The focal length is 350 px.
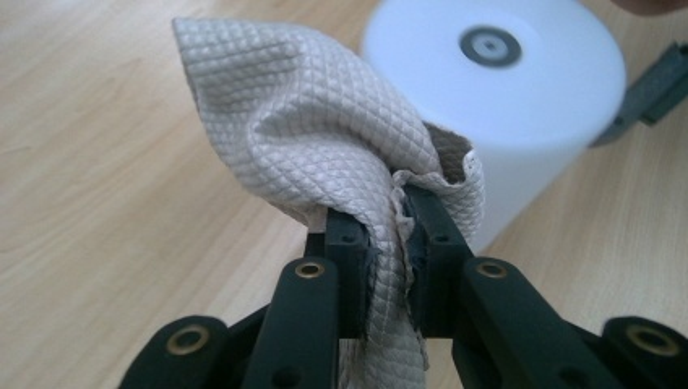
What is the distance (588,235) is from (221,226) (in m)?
0.22

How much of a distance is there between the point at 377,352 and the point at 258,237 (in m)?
0.14

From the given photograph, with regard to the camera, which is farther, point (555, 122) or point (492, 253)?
point (492, 253)

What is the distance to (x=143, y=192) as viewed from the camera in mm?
221

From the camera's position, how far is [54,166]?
0.23 m

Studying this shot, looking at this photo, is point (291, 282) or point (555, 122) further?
point (555, 122)

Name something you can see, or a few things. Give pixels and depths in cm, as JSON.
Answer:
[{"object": "cylinder", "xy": [502, 98], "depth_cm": 11.0}]

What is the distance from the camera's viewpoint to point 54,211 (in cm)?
21.4

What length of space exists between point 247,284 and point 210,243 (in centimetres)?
3.4

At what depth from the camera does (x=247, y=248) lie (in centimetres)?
20.5

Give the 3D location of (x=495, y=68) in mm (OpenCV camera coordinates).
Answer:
(49, -41, 114)

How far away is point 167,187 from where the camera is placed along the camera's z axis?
223 mm

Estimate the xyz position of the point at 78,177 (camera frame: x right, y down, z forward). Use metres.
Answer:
(-0.171, -0.011, 0.225)

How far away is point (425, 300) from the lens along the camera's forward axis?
74 millimetres

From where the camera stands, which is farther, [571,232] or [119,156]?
[119,156]

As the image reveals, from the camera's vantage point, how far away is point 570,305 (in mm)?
191

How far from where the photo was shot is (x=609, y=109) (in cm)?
10.9
